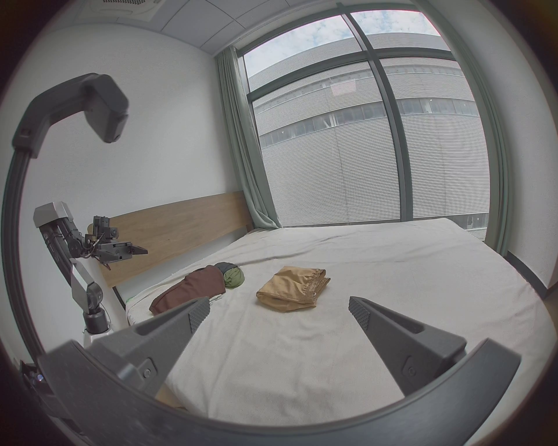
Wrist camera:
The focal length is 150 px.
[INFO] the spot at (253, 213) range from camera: 1.614 meters.
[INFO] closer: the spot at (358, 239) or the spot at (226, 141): The spot at (358, 239).
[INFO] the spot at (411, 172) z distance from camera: 0.940 meters.
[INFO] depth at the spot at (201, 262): 1.011 meters.
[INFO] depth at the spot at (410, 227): 0.894 meters.
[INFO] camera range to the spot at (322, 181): 1.395 meters.
